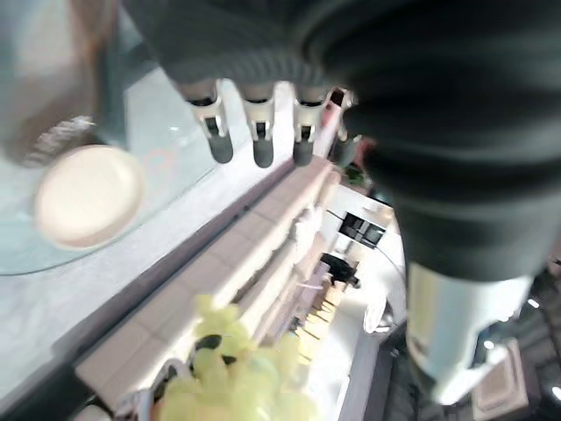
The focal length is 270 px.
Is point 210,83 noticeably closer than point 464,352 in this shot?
No

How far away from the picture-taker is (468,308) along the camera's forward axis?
0.10 meters

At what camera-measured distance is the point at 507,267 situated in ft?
0.29

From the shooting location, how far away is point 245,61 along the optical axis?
0.416 ft

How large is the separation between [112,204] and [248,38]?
1.728 feet

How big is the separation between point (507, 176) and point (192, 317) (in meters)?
1.43

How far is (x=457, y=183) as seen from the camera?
0.08 metres

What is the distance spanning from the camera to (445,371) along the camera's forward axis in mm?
130

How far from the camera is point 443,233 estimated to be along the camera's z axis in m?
0.09

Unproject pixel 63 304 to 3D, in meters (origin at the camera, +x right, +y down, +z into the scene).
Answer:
(-0.857, 0.304, 1.054)

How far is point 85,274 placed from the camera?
3.502 ft

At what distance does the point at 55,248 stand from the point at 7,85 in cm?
26.9

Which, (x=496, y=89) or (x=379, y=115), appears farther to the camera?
(x=379, y=115)

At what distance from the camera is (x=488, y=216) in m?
0.08

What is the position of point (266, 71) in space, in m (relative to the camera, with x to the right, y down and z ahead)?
(-0.009, -0.075, 0.133)

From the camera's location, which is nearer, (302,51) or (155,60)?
(302,51)

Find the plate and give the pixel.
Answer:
(88, 195)

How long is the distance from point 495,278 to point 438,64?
0.07 meters
